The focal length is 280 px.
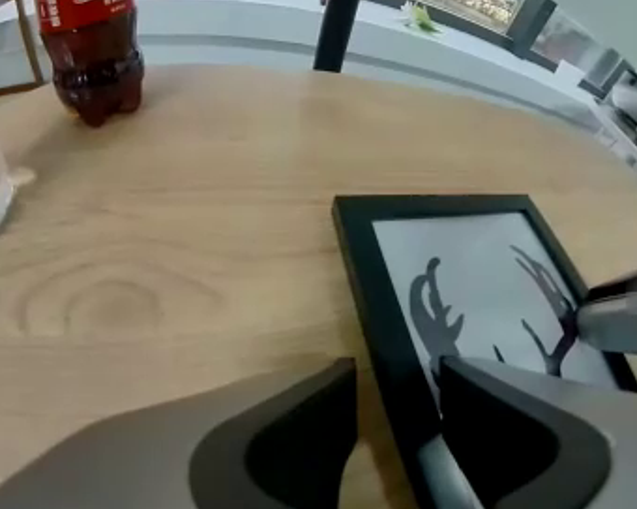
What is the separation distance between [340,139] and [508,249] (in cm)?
13.5

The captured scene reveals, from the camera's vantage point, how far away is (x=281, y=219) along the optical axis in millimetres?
148

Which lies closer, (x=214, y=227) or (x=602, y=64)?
(x=214, y=227)

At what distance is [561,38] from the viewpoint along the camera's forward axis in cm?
77.7

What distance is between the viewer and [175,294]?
12.2 cm

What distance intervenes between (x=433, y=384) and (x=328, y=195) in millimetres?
111

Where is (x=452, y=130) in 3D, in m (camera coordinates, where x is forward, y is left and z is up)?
(0.223, -0.119, 0.116)

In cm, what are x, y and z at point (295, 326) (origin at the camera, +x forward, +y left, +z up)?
(12.1, 1.0, -3.0)

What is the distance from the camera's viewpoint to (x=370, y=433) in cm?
9.6

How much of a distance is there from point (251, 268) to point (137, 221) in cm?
6.4

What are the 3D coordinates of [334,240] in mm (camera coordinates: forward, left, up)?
(145, -8, 7)

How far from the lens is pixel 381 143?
0.638ft

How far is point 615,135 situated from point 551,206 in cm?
77.5

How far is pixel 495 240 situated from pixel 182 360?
167 mm

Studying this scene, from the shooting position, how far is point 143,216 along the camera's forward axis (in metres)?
0.139

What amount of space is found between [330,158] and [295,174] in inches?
1.13

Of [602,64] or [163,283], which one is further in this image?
[602,64]

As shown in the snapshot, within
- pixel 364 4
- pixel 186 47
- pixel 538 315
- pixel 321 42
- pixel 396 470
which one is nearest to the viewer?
pixel 396 470

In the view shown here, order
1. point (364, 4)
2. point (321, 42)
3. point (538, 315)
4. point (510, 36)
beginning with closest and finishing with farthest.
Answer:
point (538, 315) → point (321, 42) → point (364, 4) → point (510, 36)

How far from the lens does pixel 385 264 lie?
0.124 metres

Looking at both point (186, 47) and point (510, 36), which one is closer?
point (186, 47)

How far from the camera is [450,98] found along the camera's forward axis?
26.2cm

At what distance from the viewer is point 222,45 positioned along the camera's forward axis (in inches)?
24.73
